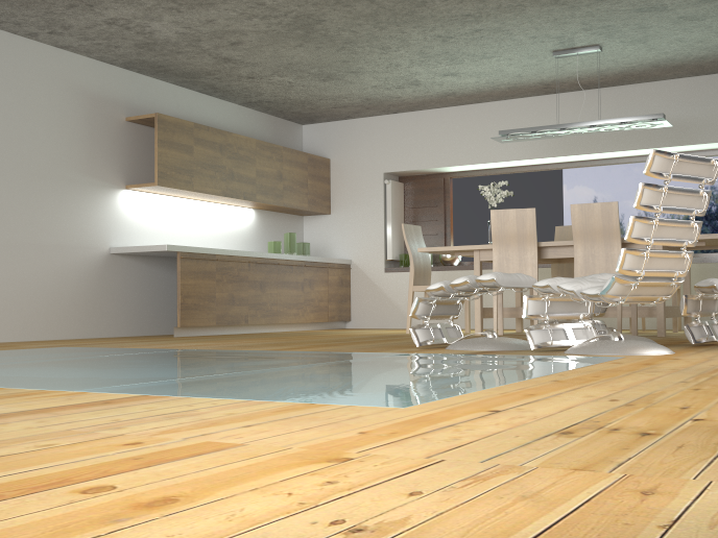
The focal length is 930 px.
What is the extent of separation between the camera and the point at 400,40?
301 inches

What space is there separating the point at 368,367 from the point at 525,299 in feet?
4.79

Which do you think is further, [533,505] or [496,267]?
[496,267]

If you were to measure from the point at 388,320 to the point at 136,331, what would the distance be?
3153mm

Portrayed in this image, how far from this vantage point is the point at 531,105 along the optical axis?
32.2 ft

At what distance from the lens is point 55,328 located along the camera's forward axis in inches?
299

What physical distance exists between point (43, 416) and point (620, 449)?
129 cm

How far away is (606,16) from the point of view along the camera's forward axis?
23.3ft

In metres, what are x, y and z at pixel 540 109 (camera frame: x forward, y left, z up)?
(9.76, -1.90, 1.67)

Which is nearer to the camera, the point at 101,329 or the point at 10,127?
the point at 10,127

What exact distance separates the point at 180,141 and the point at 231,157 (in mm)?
794

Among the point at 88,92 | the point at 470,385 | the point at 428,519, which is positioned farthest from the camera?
the point at 88,92

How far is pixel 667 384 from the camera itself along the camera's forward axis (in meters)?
2.88

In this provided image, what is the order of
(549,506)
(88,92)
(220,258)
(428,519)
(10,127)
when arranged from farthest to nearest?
(220,258)
(88,92)
(10,127)
(549,506)
(428,519)

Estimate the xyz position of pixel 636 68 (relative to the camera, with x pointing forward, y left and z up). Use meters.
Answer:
(8.68, -2.58, 1.87)

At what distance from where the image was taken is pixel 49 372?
142 inches

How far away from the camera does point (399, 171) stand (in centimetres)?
1052

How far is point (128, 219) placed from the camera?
8409 millimetres

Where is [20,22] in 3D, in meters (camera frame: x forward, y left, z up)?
(7.01, 2.59, 1.89)

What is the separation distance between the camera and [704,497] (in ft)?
3.89

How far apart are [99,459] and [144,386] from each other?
4.75ft

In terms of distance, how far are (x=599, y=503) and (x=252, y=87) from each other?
27.6 ft

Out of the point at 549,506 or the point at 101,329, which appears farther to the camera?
the point at 101,329
